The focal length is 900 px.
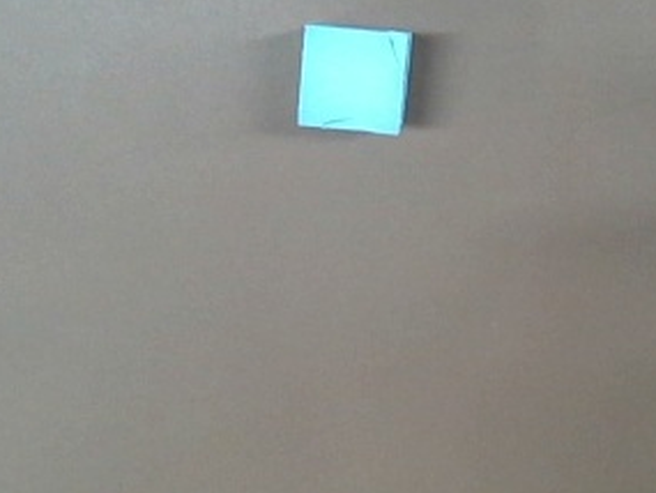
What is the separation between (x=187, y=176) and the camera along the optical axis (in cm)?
61.7

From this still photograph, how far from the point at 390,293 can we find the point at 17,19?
12.13 inches

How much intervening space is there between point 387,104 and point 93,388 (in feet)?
1.018

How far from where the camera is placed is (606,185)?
58.4 cm

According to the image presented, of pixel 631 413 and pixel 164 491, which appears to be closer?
pixel 631 413

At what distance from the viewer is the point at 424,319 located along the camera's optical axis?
62.2 cm

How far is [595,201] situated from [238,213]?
0.242 m

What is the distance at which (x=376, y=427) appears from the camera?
2.124 feet

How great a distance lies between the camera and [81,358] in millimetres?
661

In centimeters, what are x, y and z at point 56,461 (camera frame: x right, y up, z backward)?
(-20.2, -16.2, -68.5)

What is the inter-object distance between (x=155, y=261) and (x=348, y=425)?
181 millimetres

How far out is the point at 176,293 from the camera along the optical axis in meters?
0.640

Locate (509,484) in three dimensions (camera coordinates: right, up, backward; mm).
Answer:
(134, -175, -646)

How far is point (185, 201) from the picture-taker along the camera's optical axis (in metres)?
0.622

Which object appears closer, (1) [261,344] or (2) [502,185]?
(2) [502,185]

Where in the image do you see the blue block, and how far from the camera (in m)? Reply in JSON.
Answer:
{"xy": [353, 79], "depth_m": 0.528}

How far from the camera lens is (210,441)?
2.184ft

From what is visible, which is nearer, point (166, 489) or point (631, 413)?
point (631, 413)
